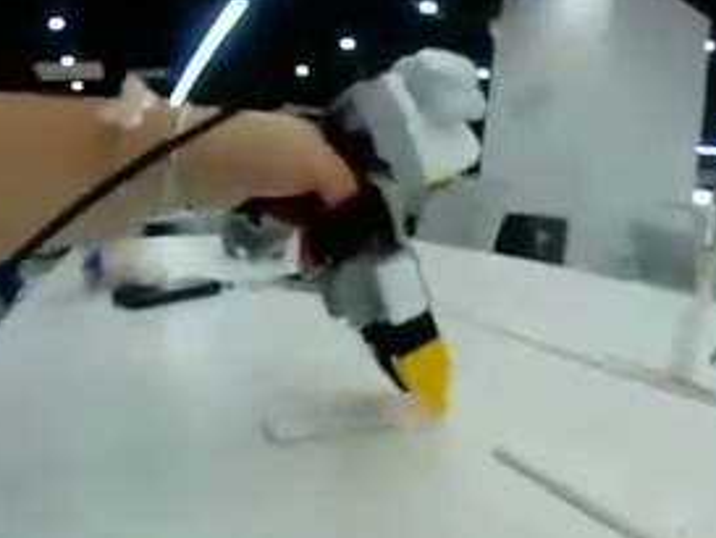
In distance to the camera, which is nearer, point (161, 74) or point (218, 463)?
point (218, 463)

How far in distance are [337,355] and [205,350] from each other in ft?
0.376

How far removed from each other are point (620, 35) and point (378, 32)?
2445mm

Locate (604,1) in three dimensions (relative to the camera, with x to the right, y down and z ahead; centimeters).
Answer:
(147.4, -186.1, 313.0)

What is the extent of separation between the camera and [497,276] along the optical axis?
1022 millimetres

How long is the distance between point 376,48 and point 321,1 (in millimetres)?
1060

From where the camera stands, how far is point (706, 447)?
278 millimetres

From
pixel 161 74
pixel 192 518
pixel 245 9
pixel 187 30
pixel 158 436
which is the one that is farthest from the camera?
pixel 161 74

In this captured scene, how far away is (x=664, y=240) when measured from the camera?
2910 mm

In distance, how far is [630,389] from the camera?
1.282 ft

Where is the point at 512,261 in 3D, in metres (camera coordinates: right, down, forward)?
(0.385, -0.022, 1.350)

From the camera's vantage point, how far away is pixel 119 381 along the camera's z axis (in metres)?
0.374

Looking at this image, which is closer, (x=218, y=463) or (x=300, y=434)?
(x=218, y=463)

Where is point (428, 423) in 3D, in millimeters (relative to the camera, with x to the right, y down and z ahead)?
(41, 92, 319)

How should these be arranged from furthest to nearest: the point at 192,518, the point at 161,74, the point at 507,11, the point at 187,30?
the point at 161,74 > the point at 187,30 > the point at 507,11 > the point at 192,518

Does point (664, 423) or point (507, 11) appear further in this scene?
point (507, 11)

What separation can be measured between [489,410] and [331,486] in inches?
5.56

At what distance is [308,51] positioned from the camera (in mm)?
5431

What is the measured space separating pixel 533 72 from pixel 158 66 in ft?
13.408

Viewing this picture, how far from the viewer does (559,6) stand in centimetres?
345.4

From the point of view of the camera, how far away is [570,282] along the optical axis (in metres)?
1.044

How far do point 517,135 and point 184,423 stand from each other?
3826mm

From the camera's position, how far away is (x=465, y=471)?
0.259 metres
